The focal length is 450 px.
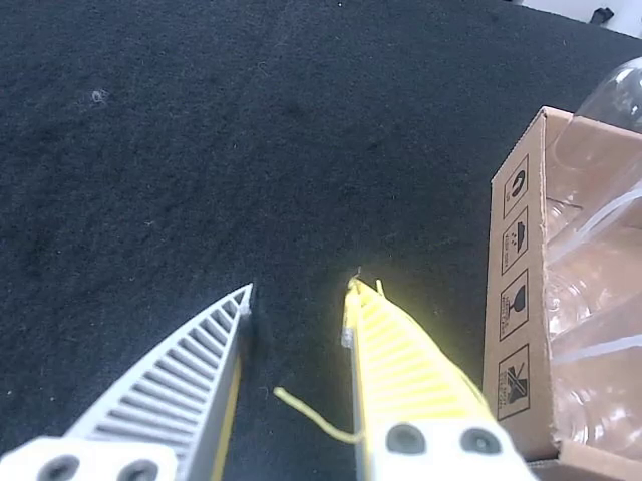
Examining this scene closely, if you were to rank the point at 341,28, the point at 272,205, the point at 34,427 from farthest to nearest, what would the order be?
the point at 341,28, the point at 272,205, the point at 34,427

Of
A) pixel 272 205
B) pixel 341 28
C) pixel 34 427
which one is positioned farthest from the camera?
pixel 341 28

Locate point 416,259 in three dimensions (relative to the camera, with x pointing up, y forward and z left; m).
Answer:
(-0.007, 0.193, -0.042)

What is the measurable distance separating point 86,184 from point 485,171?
18.8 cm

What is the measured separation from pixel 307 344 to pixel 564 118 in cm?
13.3

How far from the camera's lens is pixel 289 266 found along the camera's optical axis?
0.186 meters

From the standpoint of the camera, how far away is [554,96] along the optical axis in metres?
0.267

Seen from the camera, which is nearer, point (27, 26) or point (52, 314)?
point (52, 314)

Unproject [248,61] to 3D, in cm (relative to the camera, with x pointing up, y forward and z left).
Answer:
(10.7, 26.9, 4.2)

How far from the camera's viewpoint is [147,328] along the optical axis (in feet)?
0.546

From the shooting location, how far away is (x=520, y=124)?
24.9 cm

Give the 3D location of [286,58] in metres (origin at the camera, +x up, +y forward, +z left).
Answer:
(0.110, 0.273, 0.020)

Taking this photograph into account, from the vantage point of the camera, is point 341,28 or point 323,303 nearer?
point 323,303

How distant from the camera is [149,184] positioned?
20.7 centimetres

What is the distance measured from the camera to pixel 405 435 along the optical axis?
0.077 meters

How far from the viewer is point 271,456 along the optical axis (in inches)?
5.93

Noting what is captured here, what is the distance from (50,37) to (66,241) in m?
0.155

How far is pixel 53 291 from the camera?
172 millimetres

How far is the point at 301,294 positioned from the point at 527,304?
0.081 m

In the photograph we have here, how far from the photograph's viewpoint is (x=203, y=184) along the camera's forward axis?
8.22 inches

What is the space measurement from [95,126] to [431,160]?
0.554 ft

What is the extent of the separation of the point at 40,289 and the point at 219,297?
2.65 inches
